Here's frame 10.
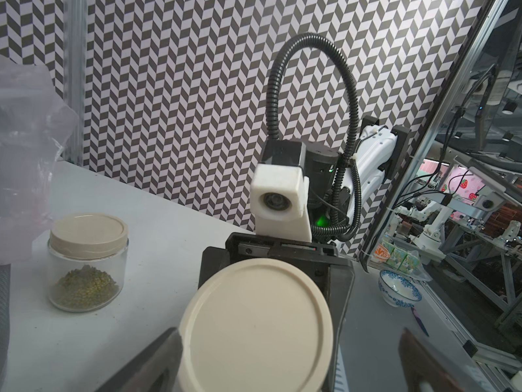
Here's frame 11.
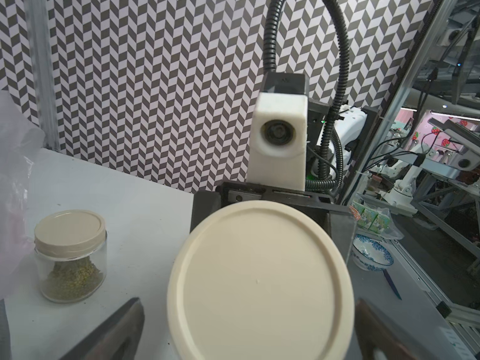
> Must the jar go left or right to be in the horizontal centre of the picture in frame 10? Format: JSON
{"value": "right"}
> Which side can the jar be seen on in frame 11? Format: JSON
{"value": "left"}
